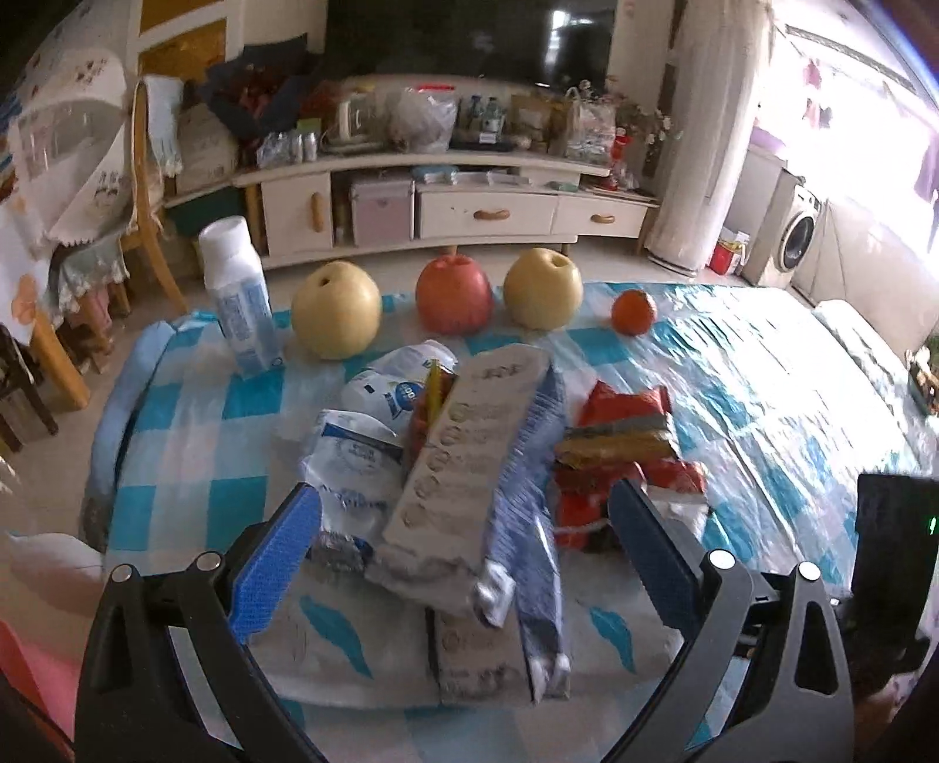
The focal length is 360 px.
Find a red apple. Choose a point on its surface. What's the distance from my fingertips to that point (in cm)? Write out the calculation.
Where the fingertips would meet: at (463, 476), depth ~ 13.1 cm
Red apple: at (455, 295), depth ~ 30.6 cm
Forward = object depth - fingertip depth = 30.6 - 13.1 = 17.5 cm
Right of the fingertips ~ -0.7 cm
Down from the fingertips ~ -11.0 cm
Distance = sqrt(forward**2 + right**2 + down**2) = sqrt(17.5**2 + (-0.7)**2 + (-11.0)**2) = 20.7 cm
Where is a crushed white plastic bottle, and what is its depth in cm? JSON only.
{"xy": [236, 284], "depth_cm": 22.0}
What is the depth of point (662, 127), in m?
1.129
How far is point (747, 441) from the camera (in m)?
0.275
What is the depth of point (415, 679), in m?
0.124
